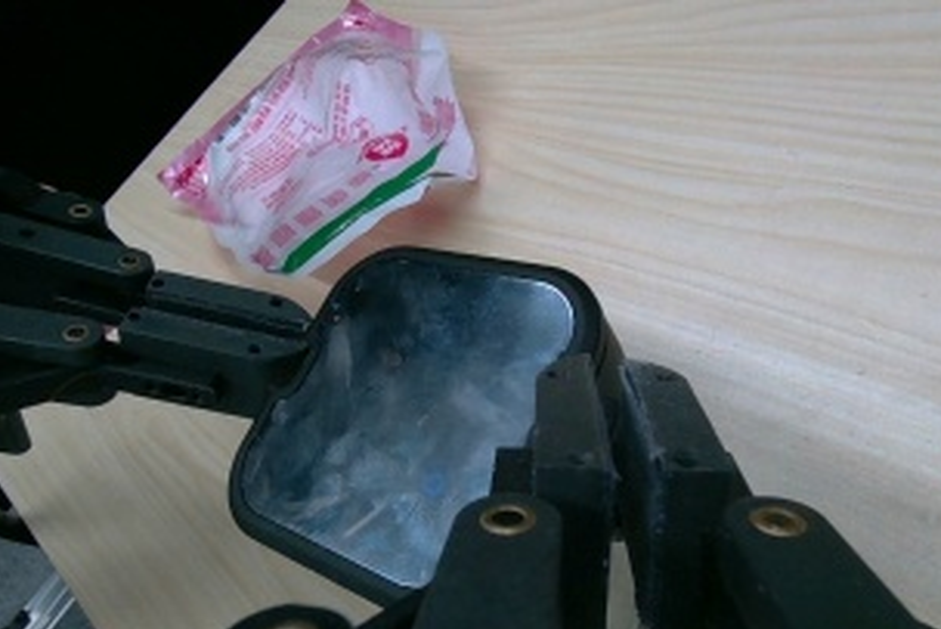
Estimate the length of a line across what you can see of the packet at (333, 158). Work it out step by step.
Actual size ≈ 13.8 cm
Opposite edges: (230, 250), (448, 57)
Apparent size = √((448 − 230)² + (250 − 57)²) = 291 px
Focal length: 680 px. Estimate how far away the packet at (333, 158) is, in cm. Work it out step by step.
Depth = focal length × actual size ÷ apparent size = 680 × 13.8 ÷ 291 = 32.2 cm
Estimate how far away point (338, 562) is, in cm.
11.9
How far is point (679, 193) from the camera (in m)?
0.252
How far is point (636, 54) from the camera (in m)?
0.301
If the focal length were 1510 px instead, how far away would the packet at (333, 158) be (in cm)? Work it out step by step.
Depth = focal length × actual size ÷ apparent size = 1510 × 13.8 ÷ 291 = 71.6 cm
